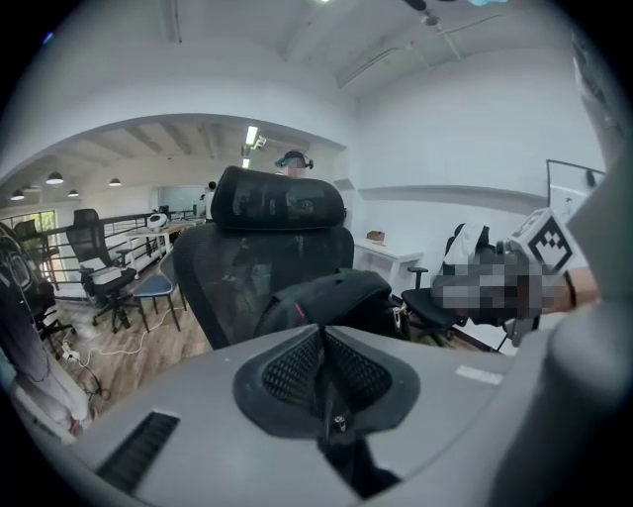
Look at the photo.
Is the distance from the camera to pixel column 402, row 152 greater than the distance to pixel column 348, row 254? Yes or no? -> Yes.
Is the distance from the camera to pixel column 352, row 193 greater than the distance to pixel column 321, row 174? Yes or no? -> No.
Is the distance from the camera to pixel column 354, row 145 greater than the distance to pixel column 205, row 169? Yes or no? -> No.
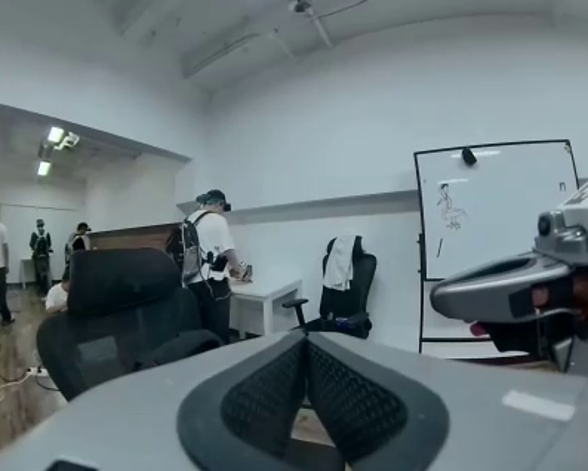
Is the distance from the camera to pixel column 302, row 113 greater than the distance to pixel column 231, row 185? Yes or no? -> No.
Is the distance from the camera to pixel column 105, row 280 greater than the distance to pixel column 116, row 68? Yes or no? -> No.
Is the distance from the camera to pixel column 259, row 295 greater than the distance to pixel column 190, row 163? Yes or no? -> No.
